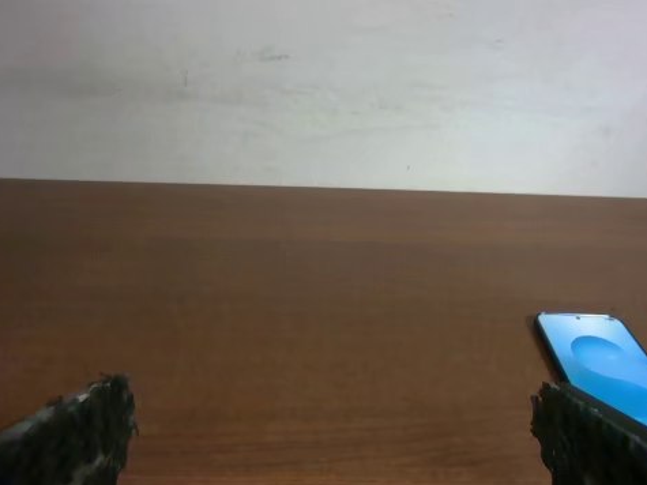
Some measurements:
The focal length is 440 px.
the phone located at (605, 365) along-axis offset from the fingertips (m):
0.193
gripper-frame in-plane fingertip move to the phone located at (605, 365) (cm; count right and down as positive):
+20.4, +15.9
